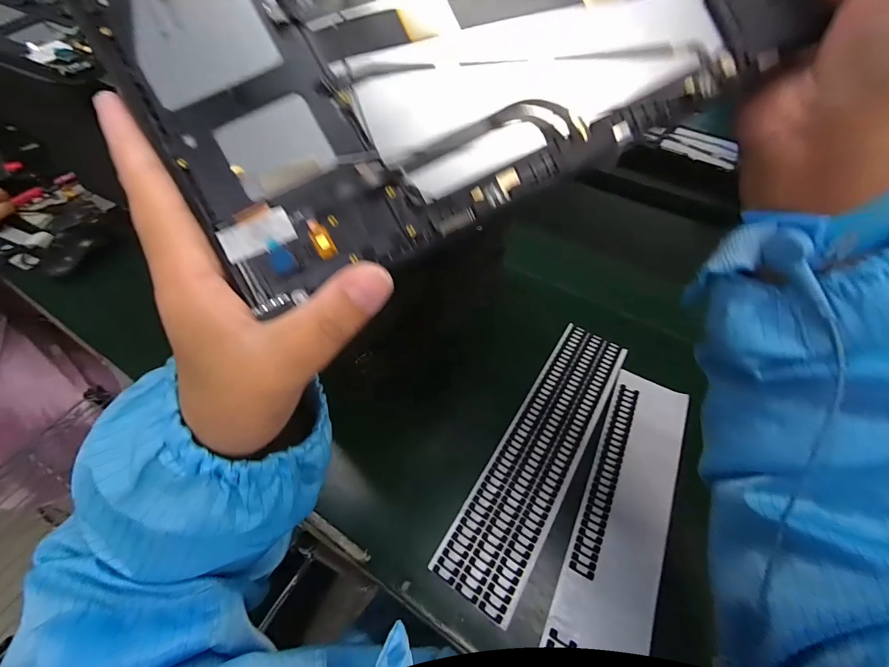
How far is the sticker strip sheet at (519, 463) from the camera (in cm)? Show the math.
Edge pixels: (593, 333), (467, 600)
True size ≈ 28.6 cm
Size in the image = √((593 - 467)² + (600 - 333)²) = 295 px
Focal length ≈ 380 px
Distance from the camera = focal length · true size / size in the image = 380 · 28.6 / 295 = 36.8 cm
